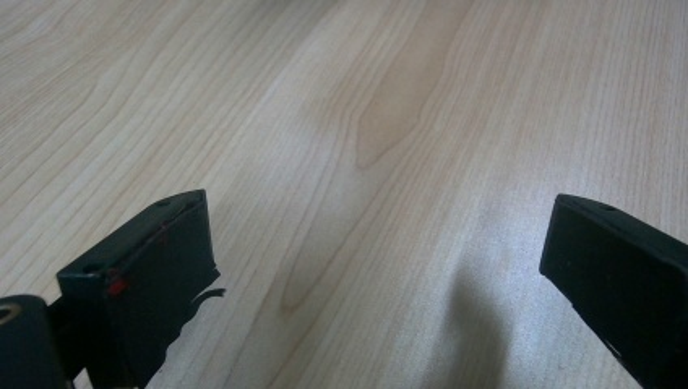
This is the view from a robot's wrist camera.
The estimated depth of the point at x=546, y=175 from the camera is fourteen centimetres.
The point at x=619, y=179 and the point at x=195, y=318 differ in depth, and the closer of them is the point at x=195, y=318.
As the crow flies, the point at x=435, y=93 to the point at x=195, y=318 is thirteen centimetres.
In camera coordinates, the point at x=604, y=104 has a depth of fifteen centimetres.
distance from the point at x=494, y=154 to the point at x=604, y=104 is roughly six centimetres
In the real scene, the point at x=546, y=175 and the point at x=619, y=179 are separated by three centimetres, point to point.
The distance from the camera to the point at x=494, y=154 is fourteen centimetres.
The distance between the lens and the point at x=435, y=93 is fifteen centimetres.
